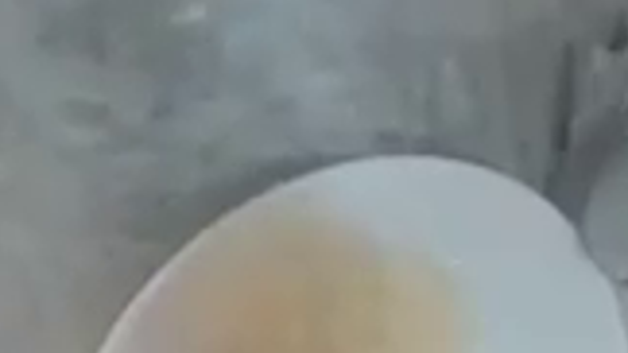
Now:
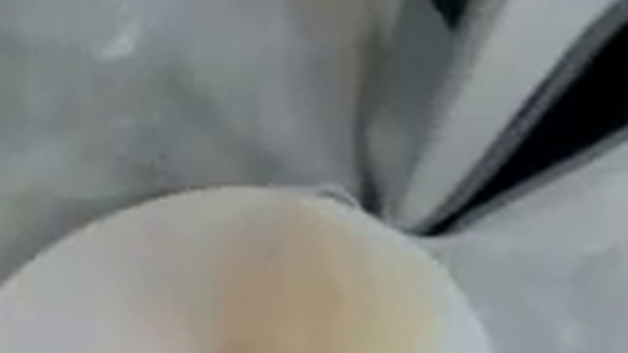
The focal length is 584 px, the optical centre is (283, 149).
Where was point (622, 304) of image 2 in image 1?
out of view
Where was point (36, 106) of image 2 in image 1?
[239, 56]
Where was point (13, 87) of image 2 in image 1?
[218, 33]
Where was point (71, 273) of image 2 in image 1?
[268, 229]
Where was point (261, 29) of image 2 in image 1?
[453, 9]
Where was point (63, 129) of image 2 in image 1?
[264, 83]
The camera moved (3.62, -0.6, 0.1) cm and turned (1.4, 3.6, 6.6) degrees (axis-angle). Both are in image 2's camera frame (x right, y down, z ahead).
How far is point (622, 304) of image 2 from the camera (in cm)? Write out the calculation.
Match in image 1: out of view, so can't triangulate
Depth by eye ≈ 19.1 cm
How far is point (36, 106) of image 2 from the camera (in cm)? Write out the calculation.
Match in image 1: (239, 56)
Lens distortion: too large to triangulate
Depth by eye ≈ 12.8 cm
